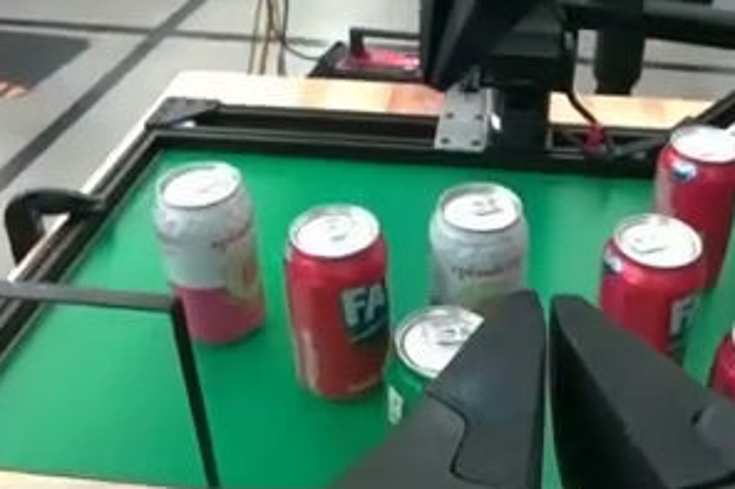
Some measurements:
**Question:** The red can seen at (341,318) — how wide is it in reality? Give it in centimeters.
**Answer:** 6.2 centimeters

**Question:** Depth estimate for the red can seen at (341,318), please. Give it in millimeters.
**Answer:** 499 millimeters

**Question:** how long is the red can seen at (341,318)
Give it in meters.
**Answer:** 0.126 meters

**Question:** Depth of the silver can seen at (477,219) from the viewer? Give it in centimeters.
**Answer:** 51.9 centimeters

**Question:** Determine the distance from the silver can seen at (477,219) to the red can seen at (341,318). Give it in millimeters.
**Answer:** 106 millimeters

